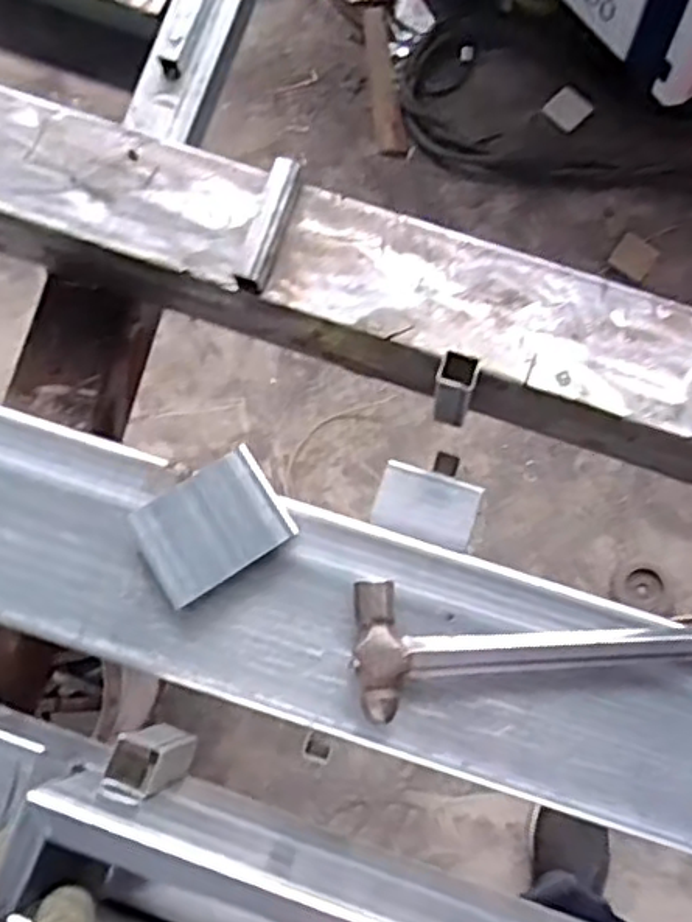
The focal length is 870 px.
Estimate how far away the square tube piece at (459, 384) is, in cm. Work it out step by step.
Endpoints: (464, 354), (443, 424)
True span ≈ 5.3 cm
Span in the image = √((464 - 443)² + (424 - 354)²) = 73 px
Depth = focal length × true span / span in the image = 870 × 5.3 / 73 = 63.2 cm
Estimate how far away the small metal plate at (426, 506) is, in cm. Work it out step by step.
Endpoints: (377, 489), (476, 522)
True span ≈ 7.8 cm
Span in the image = √((476 - 377)² + (522 - 489)²) = 104 px
Depth = focal length × true span / span in the image = 870 × 7.8 / 104 = 65.2 cm
